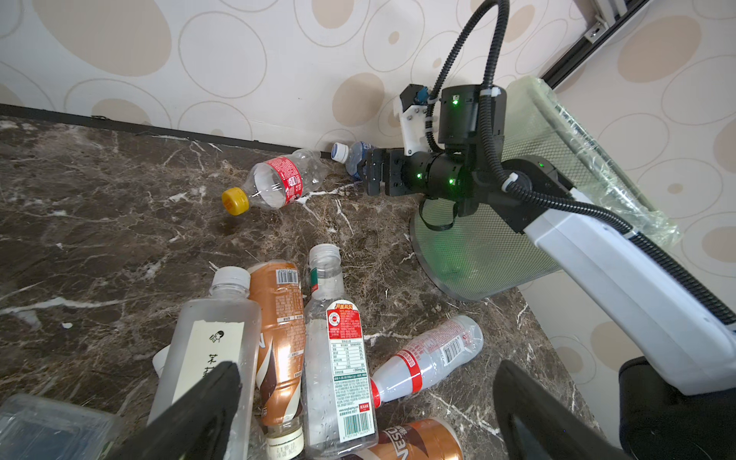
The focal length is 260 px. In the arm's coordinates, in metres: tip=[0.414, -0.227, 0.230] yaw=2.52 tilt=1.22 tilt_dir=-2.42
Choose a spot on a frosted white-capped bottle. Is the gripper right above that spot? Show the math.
Frosted white-capped bottle: at (211, 338)
Going straight down, the gripper lands at: (240, 427)
Error right in the image ~ -0.049 m
Error up in the image ~ 0.040 m
Image right, in the arm's axes = (cos(yaw), sin(yaw)) = (cos(2.52), sin(2.52)) = (-0.813, 0.582)
Image up, in the arm's axes = (-sin(yaw), cos(yaw)) = (-0.582, -0.813)
Move = error right * image right + error up * image up = -0.049 * (-0.813, 0.582) + 0.040 * (-0.582, -0.813) = (0.017, -0.061) m
New position = tip + move = (0.414, -0.227) + (0.017, -0.061) = (0.431, -0.288) m
Distance to move = sqrt(0.017**2 + (-0.061)**2) = 0.063 m
Lined up (within 0.02 m)? 0.063 >= 0.02, so no
